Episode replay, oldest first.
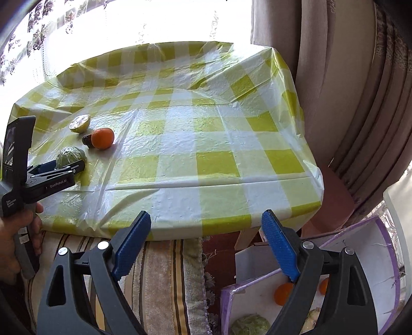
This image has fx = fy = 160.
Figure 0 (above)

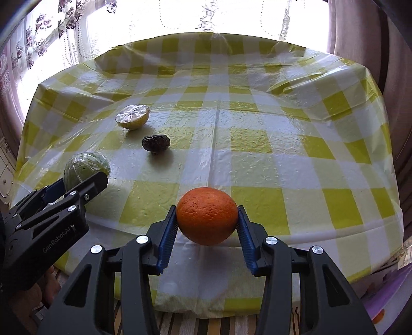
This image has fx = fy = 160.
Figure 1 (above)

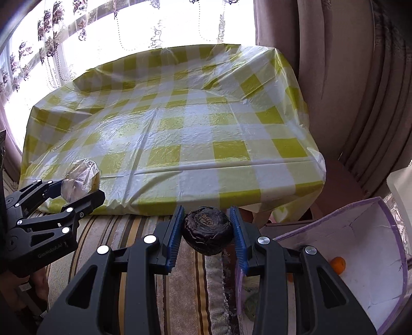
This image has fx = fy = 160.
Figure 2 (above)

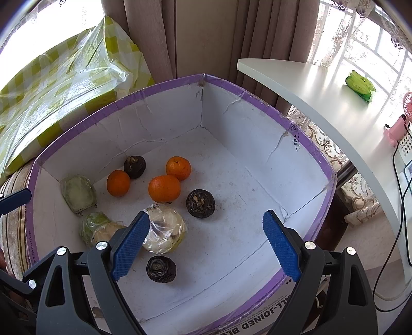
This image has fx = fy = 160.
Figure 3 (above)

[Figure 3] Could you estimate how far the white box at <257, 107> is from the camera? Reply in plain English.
The white box at <257, 107> appears at a camera distance of 0.195 meters.
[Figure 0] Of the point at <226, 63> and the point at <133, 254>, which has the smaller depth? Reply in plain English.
Between the point at <226, 63> and the point at <133, 254>, the one more in the foreground is the point at <133, 254>.
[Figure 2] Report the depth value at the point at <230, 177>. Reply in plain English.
The estimated depth of the point at <230, 177> from the camera is 0.226 meters.
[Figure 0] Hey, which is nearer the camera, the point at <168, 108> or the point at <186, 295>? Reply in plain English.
From the camera's viewpoint, the closer of the point at <168, 108> and the point at <186, 295> is the point at <186, 295>.
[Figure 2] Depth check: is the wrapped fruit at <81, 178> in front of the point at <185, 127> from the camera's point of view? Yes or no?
yes
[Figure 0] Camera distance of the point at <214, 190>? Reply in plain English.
The image puts the point at <214, 190> at a depth of 0.197 meters.
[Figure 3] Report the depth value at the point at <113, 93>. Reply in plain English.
The camera is separated from the point at <113, 93> by 0.207 meters.
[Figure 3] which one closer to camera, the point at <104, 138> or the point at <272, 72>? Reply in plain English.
Comparing how far the point at <104, 138> and the point at <272, 72> are from the camera, the nearer is the point at <104, 138>.
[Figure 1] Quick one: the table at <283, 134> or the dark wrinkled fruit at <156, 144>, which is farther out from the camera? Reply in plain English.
From the camera's viewpoint, the farther of the dark wrinkled fruit at <156, 144> and the table at <283, 134> is the table.
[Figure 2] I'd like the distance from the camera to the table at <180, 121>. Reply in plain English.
In camera coordinates, the table at <180, 121> has a depth of 0.343 meters.
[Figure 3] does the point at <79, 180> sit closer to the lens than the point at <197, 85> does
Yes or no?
yes
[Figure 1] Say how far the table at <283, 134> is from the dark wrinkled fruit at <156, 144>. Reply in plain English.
The table at <283, 134> and the dark wrinkled fruit at <156, 144> sit about 0.190 meters from each other.
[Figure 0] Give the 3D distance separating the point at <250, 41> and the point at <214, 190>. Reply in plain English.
The distance separating the point at <250, 41> and the point at <214, 190> is roughly 0.490 meters.
